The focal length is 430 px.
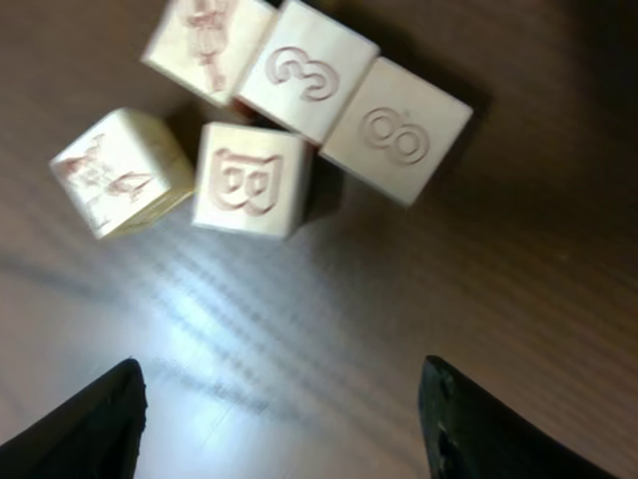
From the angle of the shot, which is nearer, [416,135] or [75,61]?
[416,135]

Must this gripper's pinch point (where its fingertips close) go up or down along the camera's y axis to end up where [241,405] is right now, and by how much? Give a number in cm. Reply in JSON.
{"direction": "down", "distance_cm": 3.0}

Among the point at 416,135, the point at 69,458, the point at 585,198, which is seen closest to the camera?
the point at 69,458

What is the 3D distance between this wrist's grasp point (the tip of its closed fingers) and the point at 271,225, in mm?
49

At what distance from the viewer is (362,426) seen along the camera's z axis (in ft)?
0.53

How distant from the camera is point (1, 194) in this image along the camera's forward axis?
165mm

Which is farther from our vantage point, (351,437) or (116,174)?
(351,437)

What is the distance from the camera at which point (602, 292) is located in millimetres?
149

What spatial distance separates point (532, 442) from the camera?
0.06m

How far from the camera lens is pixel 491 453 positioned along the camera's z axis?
68 millimetres

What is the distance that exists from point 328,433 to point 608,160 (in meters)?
0.13

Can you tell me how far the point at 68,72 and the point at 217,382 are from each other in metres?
0.13

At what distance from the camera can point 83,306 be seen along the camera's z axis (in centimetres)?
16.7

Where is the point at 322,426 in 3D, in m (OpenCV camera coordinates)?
(0.001, 0.071, 0.164)

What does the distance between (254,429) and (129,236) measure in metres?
0.09

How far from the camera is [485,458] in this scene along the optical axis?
0.07m

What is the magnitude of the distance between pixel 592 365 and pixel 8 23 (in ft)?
0.81

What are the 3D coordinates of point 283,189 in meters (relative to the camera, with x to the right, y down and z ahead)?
(-0.010, -0.014, 0.124)

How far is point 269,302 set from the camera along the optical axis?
0.16 m

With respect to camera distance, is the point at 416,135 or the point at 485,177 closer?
the point at 416,135

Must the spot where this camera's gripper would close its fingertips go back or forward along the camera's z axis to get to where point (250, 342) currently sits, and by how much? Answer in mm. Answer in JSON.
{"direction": "forward", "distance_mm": 68}

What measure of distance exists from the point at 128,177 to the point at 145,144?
0.038 ft

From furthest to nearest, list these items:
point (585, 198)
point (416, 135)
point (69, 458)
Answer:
1. point (585, 198)
2. point (416, 135)
3. point (69, 458)

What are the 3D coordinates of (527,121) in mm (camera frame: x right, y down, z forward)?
(66, -38, 144)

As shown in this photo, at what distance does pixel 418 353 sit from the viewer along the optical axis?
6.18 inches

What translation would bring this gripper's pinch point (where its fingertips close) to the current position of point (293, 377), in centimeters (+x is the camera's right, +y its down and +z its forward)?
(0.0, 1.7, 6.8)

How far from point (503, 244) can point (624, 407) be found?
0.220 ft
